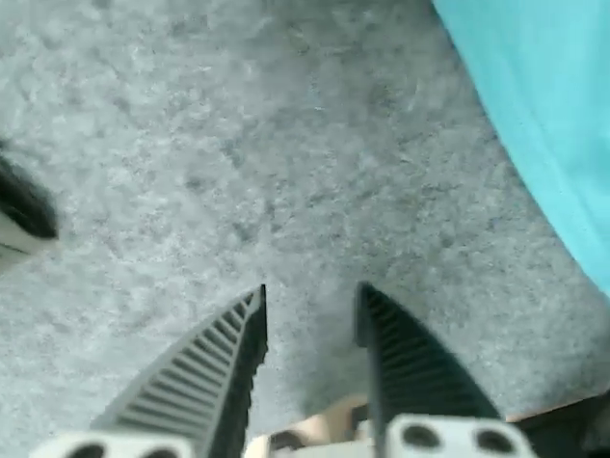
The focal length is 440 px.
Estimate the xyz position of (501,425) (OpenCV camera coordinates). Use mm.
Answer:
(33, 33, 75)

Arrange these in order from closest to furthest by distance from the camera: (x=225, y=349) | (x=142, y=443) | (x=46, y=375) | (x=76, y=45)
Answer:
(x=142, y=443)
(x=225, y=349)
(x=76, y=45)
(x=46, y=375)

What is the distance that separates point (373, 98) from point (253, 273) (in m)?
0.10

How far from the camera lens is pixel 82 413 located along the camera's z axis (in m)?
0.24

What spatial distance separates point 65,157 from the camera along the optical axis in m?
0.18

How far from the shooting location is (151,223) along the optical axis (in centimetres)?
19.4

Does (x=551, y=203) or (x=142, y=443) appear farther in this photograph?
(x=551, y=203)

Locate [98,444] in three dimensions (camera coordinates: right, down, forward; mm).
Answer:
(-34, 35, 72)

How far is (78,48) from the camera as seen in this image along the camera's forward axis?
157mm

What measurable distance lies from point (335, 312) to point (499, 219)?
88mm

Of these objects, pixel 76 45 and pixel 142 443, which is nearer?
pixel 142 443

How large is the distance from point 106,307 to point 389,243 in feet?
0.46

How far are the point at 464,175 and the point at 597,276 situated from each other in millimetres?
92

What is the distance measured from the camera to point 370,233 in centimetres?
20.0

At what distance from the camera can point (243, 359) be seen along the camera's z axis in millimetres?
103

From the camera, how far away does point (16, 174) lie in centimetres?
17.9

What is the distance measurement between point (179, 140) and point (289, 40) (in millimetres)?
58

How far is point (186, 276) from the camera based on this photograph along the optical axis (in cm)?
20.6

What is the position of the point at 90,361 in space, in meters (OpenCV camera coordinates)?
(-0.112, 0.069, 0.229)

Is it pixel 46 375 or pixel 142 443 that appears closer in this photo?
pixel 142 443

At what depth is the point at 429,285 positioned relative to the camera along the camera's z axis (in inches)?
8.51

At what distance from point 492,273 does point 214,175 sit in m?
0.14

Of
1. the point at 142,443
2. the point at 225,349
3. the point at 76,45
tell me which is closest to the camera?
the point at 142,443
